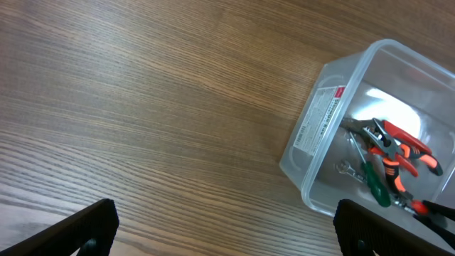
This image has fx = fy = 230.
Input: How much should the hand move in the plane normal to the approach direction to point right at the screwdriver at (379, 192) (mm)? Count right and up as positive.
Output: 222, -158
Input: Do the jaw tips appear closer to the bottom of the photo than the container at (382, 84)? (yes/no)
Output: yes
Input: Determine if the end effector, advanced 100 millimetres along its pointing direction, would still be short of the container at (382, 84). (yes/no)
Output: yes
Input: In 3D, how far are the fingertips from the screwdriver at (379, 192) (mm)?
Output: 331
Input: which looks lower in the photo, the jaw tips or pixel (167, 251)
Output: pixel (167, 251)
